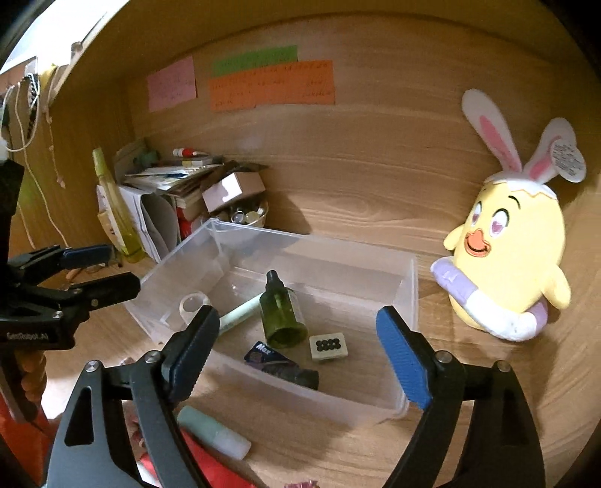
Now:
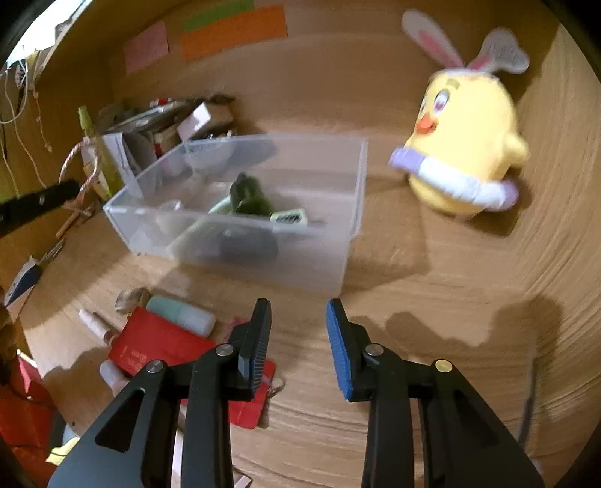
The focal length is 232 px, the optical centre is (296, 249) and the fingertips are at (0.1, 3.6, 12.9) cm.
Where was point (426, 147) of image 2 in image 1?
[476, 274]
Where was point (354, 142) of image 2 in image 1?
[402, 257]
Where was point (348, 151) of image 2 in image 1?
[393, 263]
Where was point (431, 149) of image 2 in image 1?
[480, 279]
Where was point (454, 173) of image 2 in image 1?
[499, 312]
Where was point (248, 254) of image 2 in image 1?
[284, 391]
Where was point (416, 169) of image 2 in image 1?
[463, 301]
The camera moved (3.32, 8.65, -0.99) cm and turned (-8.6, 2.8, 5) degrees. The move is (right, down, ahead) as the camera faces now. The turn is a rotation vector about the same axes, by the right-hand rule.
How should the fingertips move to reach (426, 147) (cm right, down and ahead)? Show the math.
Same point in image 1: (476, 274)
Lens distortion: too large to triangulate
Depth by eye: about 19.5 cm
Right of the camera: about 13.4 cm
Down from the camera: about -10.5 cm
Offset = (right, down, depth) - fingertips = (13.4, -10.5, 19.5) - (0.1, 3.6, 12.9) = (13.3, -14.1, 6.6) cm
Is that point where the fingertips would close? no
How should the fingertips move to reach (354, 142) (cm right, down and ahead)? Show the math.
Same point in image 1: (402, 257)
Lens distortion: too large to triangulate
Depth by eye: about 23.5 cm
Right of the camera: about 6.5 cm
Down from the camera: about -12.0 cm
Offset = (right, down, depth) - fingertips = (6.5, -12.0, 23.5) - (0.1, 3.6, 12.9) = (6.4, -15.6, 10.6) cm
Is that point where the fingertips would close? no
